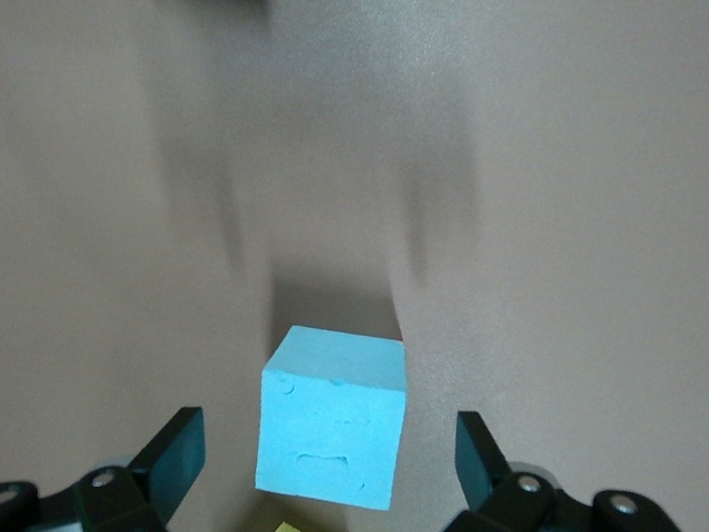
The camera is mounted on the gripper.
(1) Hey, is the light blue block near (x=334, y=387) within 5 cm of your fingertips right now? Yes or no?
Solution: Yes.
